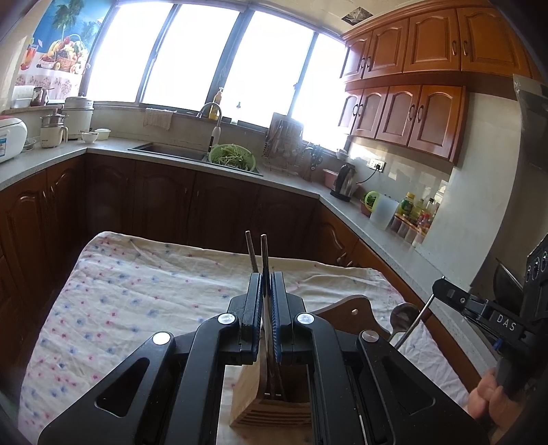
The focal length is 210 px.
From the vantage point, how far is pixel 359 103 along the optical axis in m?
1.321

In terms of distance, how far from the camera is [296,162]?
1510 mm

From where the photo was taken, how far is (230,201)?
45.52 inches

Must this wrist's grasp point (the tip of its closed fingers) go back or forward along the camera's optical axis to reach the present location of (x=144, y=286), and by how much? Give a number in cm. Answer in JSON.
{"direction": "forward", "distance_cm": 18.3}

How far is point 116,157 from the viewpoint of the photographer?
2.972 feet

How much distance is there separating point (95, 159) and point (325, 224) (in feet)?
4.465

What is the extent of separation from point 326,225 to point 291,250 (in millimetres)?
340

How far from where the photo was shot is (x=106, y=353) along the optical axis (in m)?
0.179

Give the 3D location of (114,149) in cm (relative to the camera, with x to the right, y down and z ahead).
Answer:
(-82.2, -41.3, 89.8)

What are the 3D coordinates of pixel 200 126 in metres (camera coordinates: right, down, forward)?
(-0.469, -0.731, 1.408)

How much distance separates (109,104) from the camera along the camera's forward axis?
123.8cm

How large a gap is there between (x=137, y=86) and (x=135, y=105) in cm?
19.1

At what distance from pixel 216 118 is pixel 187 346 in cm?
160.5

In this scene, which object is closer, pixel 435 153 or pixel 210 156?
pixel 435 153

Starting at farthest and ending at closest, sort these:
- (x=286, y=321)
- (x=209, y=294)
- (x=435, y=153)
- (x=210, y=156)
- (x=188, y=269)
(x=210, y=156) > (x=435, y=153) > (x=188, y=269) > (x=209, y=294) > (x=286, y=321)

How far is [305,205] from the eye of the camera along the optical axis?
1.240m

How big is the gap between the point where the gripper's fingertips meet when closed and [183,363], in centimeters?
7.7

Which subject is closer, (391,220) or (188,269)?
(188,269)

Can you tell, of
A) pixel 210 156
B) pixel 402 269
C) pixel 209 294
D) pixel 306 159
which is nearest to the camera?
pixel 209 294

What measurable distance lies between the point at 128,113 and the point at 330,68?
1813 mm

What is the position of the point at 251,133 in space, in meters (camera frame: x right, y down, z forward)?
(-0.095, -0.703, 1.522)

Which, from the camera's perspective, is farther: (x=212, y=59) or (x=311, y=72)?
(x=311, y=72)

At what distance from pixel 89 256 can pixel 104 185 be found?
0.913m

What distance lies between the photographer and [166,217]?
3.698 feet

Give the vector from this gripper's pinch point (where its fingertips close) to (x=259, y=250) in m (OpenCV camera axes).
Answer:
(-0.028, 0.129, 1.194)

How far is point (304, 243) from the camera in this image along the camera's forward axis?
129.4cm

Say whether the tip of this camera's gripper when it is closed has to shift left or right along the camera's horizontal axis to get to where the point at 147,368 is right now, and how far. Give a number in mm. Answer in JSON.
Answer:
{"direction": "left", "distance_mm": 36}
